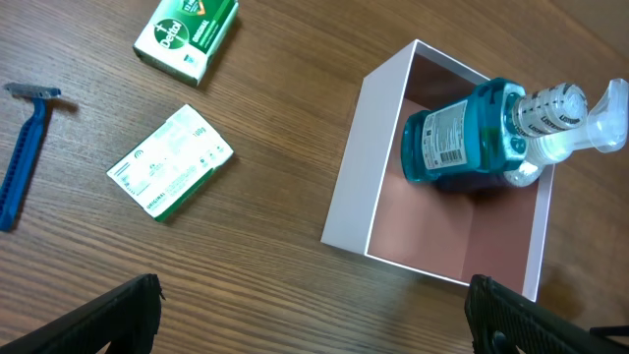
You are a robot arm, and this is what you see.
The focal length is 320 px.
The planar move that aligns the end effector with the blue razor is 8.2 inches left and 0.9 inches up.
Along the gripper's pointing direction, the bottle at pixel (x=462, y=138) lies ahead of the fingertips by 7.6 inches.
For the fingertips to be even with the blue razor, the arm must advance 6.8 inches.
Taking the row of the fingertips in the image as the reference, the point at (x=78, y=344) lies below it.
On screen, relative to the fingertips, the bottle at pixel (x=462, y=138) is higher.
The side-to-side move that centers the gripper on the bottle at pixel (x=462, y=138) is 5.0 inches right.
